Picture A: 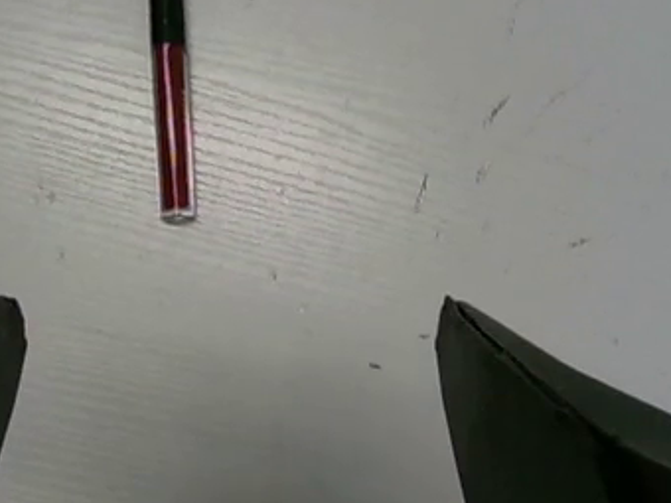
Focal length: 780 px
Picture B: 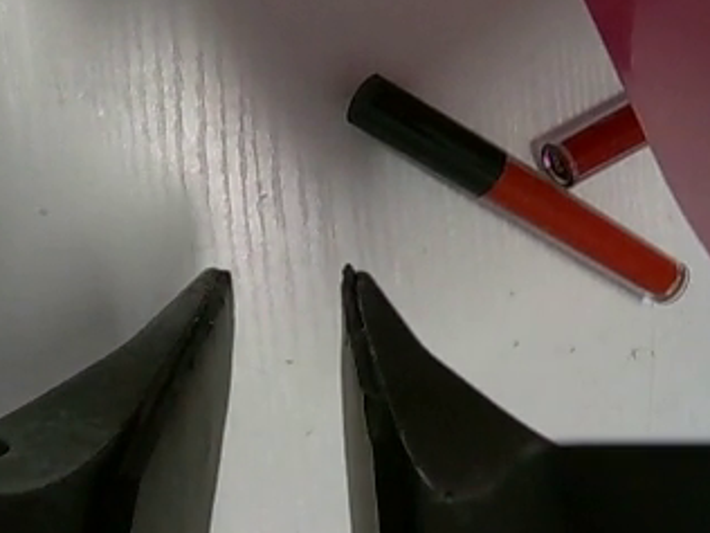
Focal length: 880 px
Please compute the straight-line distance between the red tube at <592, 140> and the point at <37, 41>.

Roughly 13.8 centimetres in a straight line.

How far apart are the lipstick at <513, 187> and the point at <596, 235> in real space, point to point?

Approximately 2.9 centimetres.

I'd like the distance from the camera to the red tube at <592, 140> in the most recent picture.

It's 22.8 centimetres away.

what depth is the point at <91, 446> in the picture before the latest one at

About 28.8 centimetres.

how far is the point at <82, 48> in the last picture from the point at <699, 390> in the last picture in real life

I'd say 19.6 centimetres.

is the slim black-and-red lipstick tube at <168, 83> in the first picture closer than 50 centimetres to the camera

yes

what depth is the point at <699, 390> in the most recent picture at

The point at <699, 390> in the most recent picture sits about 26.3 centimetres away.

